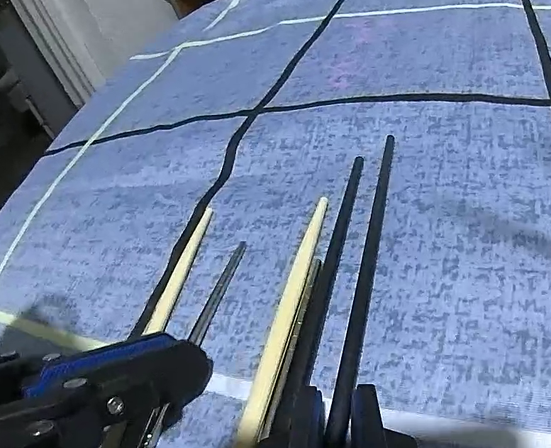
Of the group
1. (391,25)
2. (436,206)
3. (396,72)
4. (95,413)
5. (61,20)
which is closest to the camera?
(95,413)

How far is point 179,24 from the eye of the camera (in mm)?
505

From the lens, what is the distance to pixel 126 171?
267 mm

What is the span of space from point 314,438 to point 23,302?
8.07 inches

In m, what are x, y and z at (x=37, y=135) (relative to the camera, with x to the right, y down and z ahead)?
(-1.673, -0.669, 2.710)

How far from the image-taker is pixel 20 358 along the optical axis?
136 mm

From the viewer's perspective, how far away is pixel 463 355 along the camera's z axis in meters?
0.114

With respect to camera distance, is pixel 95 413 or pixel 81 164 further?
pixel 81 164

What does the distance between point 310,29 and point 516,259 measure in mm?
271

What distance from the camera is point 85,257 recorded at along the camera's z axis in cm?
22.3

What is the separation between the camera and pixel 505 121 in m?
0.174

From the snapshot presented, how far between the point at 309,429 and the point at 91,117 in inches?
14.57

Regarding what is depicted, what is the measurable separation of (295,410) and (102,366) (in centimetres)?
6.2

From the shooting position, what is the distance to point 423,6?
0.999ft

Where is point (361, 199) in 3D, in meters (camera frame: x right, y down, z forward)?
(0.034, -0.010, 0.173)

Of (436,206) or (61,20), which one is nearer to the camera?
(436,206)

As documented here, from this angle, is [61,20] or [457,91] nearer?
[457,91]

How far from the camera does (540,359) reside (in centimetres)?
10.3

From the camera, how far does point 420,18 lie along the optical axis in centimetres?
28.7

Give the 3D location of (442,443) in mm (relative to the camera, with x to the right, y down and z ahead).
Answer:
(44, 57, 99)

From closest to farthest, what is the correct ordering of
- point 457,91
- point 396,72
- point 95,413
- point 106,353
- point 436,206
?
point 95,413
point 106,353
point 436,206
point 457,91
point 396,72

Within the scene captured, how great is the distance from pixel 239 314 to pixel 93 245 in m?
0.114

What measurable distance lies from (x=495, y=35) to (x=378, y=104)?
0.352 feet
